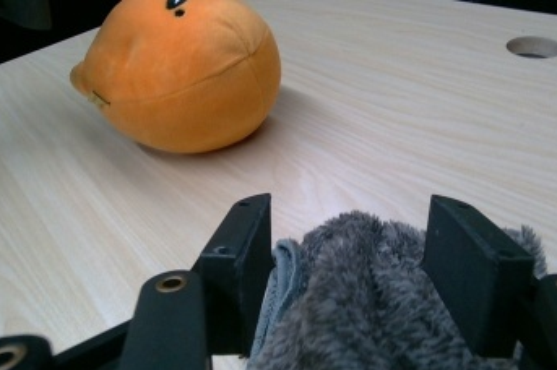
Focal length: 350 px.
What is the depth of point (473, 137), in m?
0.25
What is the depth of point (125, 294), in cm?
19.7
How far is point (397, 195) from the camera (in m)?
0.22
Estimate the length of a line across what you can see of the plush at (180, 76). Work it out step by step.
Physical size ≈ 15.2 cm
Edges: (70, 76), (280, 76)
Apparent size = 280 - 70 = 210 px
